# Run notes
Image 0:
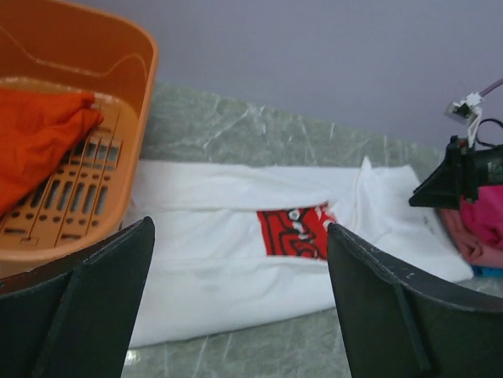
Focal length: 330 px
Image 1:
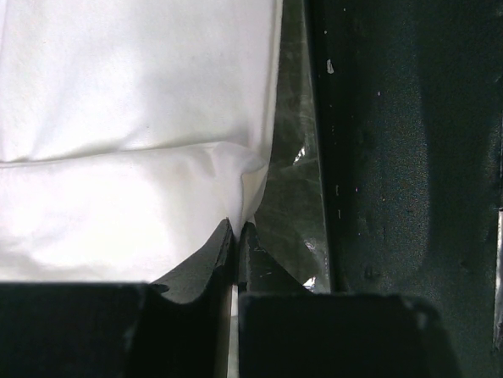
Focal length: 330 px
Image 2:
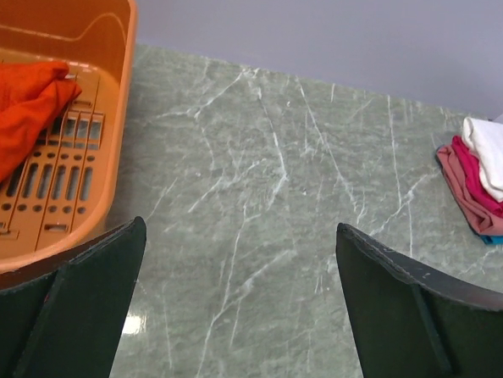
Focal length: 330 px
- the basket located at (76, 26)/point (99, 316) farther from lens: the basket located at (76, 26)
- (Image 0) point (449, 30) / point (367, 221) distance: 39.6 cm
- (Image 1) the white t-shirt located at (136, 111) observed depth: 17.1 cm
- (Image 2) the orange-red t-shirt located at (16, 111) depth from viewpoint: 39.2 cm
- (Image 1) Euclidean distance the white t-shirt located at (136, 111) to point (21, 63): 8.0 cm
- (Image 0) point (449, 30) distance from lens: 62.1 cm
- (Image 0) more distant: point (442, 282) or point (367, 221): point (367, 221)
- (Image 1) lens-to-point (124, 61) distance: 16.5 cm
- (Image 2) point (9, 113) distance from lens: 38.8 cm
